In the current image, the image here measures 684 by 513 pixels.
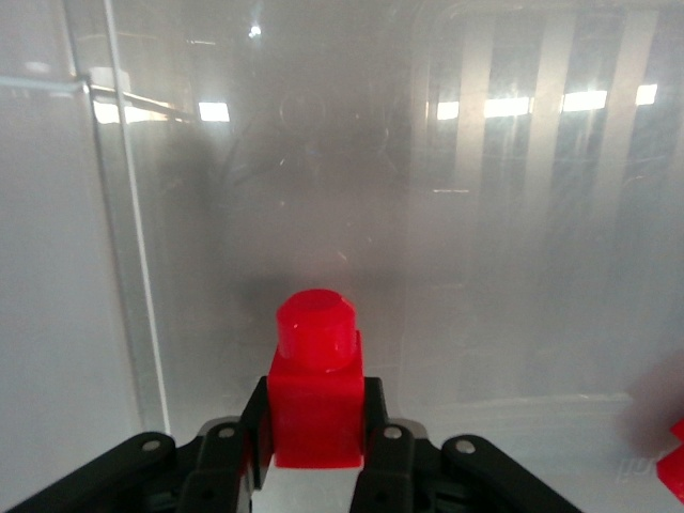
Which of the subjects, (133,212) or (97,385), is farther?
(97,385)

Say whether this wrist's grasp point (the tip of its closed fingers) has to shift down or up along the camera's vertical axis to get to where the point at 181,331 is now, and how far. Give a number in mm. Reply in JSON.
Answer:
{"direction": "up", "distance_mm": 32}

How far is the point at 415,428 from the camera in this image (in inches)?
5.45

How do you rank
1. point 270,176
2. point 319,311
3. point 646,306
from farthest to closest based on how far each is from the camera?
point 646,306
point 270,176
point 319,311

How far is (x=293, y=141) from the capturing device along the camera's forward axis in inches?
6.08

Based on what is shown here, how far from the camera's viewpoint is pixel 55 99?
0.486ft

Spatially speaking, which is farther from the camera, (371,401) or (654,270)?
(654,270)

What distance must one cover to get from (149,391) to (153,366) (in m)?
0.014

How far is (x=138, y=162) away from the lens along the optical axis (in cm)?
15.5

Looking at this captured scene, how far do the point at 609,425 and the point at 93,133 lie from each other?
0.858 ft

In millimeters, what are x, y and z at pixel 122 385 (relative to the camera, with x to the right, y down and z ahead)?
(-100, 56, 184)

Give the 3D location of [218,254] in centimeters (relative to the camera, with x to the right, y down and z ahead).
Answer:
(-5.1, -0.3, 16.7)

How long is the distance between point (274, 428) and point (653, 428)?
0.623 ft

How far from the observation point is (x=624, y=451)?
0.207 metres

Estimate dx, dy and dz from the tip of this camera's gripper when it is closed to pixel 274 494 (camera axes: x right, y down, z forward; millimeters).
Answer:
(-25, 54, 41)

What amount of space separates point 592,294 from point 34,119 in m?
0.233

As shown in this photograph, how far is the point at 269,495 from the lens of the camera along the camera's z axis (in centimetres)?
20.5

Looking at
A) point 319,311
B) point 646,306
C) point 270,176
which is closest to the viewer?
point 319,311

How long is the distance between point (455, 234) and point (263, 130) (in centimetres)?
8.5

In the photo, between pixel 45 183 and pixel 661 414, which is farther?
pixel 661 414

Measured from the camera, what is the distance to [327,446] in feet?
0.454

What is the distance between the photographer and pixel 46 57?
0.472 feet

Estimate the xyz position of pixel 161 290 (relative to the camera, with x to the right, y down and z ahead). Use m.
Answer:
(-0.076, 0.012, 0.170)

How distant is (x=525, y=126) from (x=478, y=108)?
0.065 ft

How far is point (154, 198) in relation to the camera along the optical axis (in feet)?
0.521

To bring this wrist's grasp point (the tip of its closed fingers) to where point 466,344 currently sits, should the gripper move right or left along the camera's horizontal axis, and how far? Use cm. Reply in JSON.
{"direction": "right", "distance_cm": 6.4}

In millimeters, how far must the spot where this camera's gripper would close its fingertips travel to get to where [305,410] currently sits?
33
